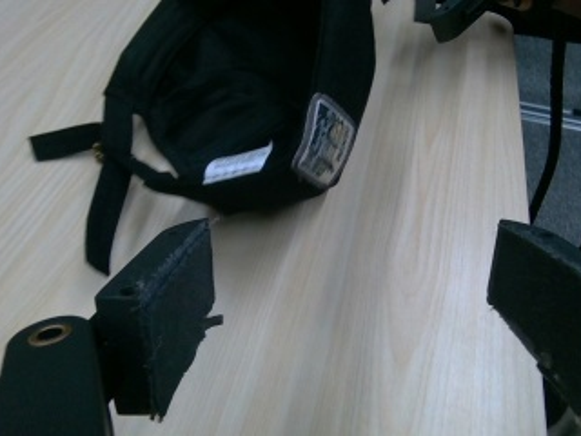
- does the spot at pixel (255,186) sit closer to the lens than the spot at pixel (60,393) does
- No
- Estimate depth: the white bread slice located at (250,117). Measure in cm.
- No white bread slice in view, so I can't say.
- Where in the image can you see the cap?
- (242,100)
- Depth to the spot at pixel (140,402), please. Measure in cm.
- The depth is 7.1 cm.
